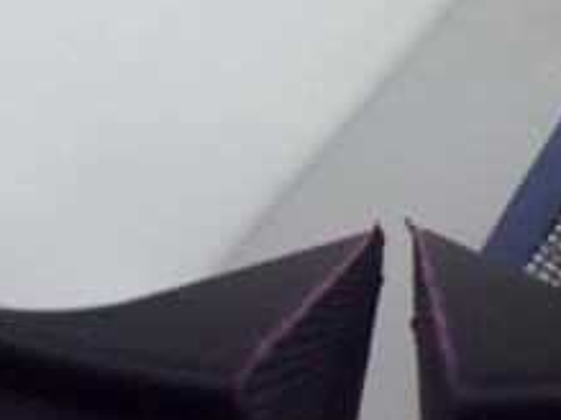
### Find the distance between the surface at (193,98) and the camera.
The surface at (193,98) appears at a camera distance of 0.741 meters.

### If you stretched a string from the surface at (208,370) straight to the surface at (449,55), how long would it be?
A string stretched from the surface at (208,370) to the surface at (449,55) would measure 0.678 meters.

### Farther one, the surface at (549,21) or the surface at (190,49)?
Measured from the camera, the farther of the surface at (549,21) and the surface at (190,49) is the surface at (190,49).

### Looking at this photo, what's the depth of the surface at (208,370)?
The camera sees the surface at (208,370) at a depth of 0.047 meters.

